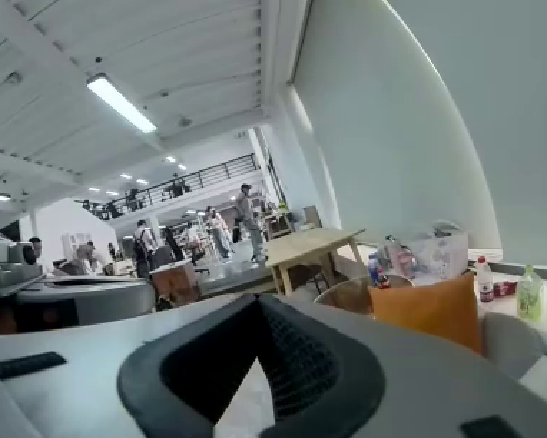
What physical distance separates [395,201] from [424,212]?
27.2 centimetres

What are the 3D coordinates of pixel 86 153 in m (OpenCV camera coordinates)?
(-3.146, -1.011, 2.776)

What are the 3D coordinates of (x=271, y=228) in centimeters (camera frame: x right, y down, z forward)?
(-3.7, 17.1, 392.6)

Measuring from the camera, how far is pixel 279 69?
2214 mm

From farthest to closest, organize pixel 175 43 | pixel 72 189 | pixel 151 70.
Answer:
pixel 72 189 > pixel 151 70 > pixel 175 43

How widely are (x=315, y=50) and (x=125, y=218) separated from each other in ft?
18.018

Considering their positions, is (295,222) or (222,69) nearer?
(222,69)

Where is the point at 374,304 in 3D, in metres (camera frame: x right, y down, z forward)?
(0.393, 0.338, 0.799)

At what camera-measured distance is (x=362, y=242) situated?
227.2 cm

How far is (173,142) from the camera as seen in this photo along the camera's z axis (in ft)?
11.238

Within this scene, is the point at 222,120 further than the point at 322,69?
Yes

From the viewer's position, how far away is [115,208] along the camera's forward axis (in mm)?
4772

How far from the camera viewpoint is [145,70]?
1742 millimetres

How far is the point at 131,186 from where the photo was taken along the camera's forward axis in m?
4.634

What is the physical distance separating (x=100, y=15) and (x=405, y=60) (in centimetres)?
217.3

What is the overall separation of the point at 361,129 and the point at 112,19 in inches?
87.62

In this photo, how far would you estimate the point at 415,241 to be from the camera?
50.72 inches

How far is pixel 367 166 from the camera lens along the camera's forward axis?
1676 millimetres

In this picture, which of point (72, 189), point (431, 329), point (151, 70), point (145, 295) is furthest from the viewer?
point (72, 189)

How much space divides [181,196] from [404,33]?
495.0 cm

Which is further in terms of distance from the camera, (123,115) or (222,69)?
(222,69)

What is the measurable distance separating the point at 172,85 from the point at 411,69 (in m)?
2.509

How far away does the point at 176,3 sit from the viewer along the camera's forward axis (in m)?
1.136
